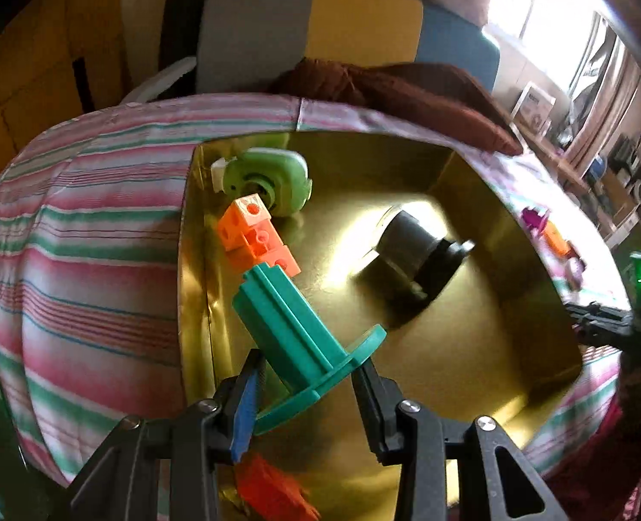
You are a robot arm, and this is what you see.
### Say the depth of the gold box near (464, 351).
A) 0.069 meters
B) 0.043 meters
C) 0.111 meters
D) 0.180 meters
D

### Say the depth of the dark cylinder near (417, 252).
A) 0.179 meters
B) 0.387 meters
A

### Say the depth of the teal plastic spool near (297, 342).
A) 0.102 meters
B) 0.053 meters
C) 0.027 meters
D) 0.198 meters
A

### Say the depth of pixel (223, 231).
A) 0.171 meters
B) 0.115 meters
C) 0.254 meters
A

### Say the depth of pixel (327, 165).
A) 0.550 meters
B) 0.810 meters
C) 0.254 meters
D) 0.374 meters
C

